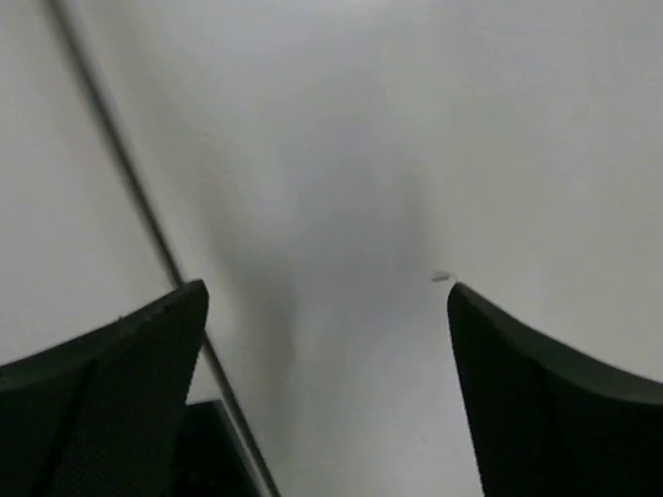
The z-distance from the camera to point (x=571, y=393) is 6.7 centimetres.
Comparing how far point (x=422, y=171) and point (x=145, y=342) are from the camera, the farther is point (x=422, y=171).
The distance between the lens and point (x=554, y=74) is 26.5 centimetres.
Between point (x=459, y=192) and point (x=166, y=334), the one that lies farther from the camera is point (x=459, y=192).
The distance from the camera to point (x=352, y=163) is 29.5 centimetres.
The vector from point (x=145, y=342) to point (x=554, y=74) has a length of 26.1 centimetres.
